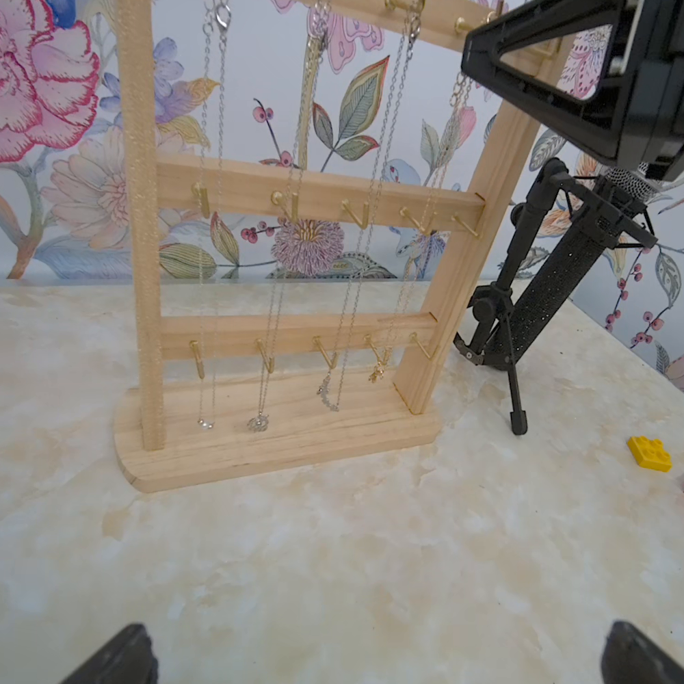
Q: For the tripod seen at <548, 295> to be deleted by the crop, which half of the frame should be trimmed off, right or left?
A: Right
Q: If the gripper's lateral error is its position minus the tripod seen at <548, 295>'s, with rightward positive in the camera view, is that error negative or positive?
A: Negative
